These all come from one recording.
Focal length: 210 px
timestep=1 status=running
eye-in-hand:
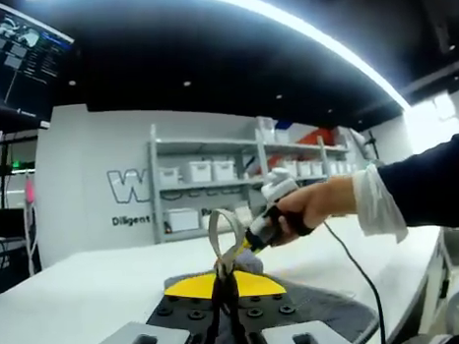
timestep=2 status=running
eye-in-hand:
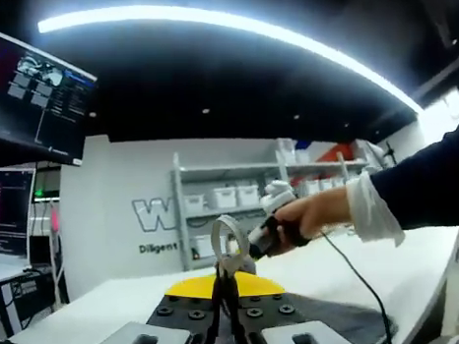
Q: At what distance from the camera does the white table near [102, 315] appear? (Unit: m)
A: 0.35
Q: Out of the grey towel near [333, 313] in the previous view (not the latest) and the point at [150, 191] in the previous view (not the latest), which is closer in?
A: grey towel near [333, 313] in the previous view (not the latest)
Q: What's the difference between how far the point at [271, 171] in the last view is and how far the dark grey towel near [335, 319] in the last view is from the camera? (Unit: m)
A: 3.05
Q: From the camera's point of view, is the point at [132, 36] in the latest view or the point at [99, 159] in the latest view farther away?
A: point at [99, 159] in the latest view
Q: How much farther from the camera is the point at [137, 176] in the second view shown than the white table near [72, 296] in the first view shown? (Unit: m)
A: 2.58
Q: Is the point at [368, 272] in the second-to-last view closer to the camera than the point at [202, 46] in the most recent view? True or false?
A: true
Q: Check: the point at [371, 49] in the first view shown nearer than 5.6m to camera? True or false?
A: true
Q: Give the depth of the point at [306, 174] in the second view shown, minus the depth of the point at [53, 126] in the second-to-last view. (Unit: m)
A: 1.73
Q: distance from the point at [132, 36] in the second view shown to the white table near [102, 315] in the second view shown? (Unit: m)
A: 2.24
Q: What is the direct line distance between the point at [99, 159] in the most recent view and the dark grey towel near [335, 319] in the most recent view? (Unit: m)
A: 3.08
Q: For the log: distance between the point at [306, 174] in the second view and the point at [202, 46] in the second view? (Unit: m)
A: 2.87
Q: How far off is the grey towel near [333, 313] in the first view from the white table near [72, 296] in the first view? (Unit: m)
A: 0.47
